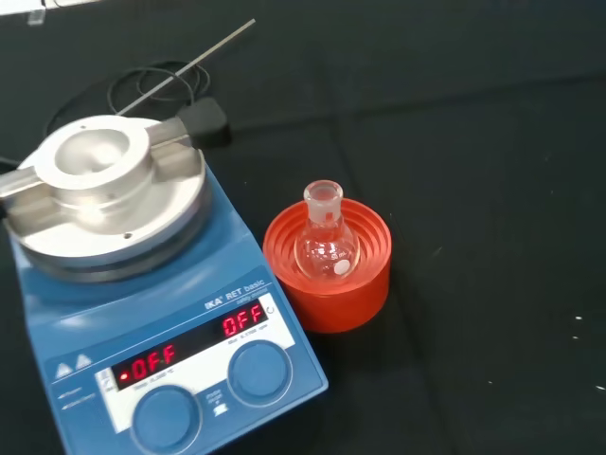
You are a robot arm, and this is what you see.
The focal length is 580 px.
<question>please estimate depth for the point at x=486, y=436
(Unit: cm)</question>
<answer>It's roughly 37.1 centimetres from the lens.</answer>
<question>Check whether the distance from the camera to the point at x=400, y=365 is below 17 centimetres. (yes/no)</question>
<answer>no</answer>
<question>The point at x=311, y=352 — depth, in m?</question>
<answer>About 0.376 metres.</answer>
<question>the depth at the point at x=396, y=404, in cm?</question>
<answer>I'd say 38.9 centimetres.</answer>
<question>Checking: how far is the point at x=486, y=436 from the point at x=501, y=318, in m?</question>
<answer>It comes to 0.092 metres.</answer>
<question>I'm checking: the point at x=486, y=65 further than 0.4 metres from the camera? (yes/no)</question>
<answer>yes</answer>
